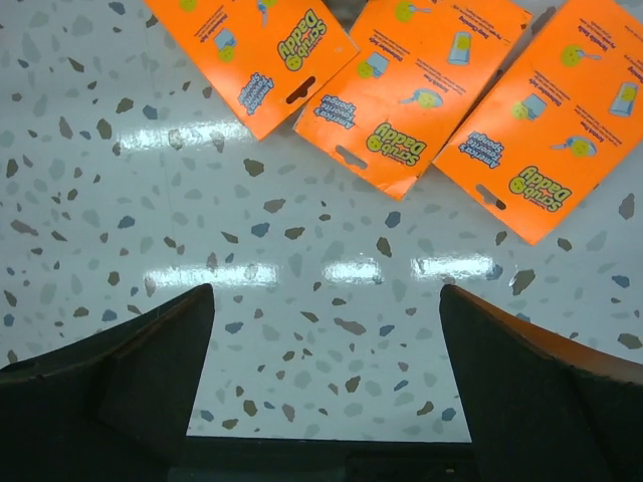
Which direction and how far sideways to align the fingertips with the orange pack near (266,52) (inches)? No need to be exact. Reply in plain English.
I need to move sideways to line up with the orange pack near (266,52), and the move is 2in left.

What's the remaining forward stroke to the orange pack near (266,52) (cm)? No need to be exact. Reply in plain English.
In the pointing direction, the distance still to close between the jaws and the orange pack near (266,52) is 22cm.

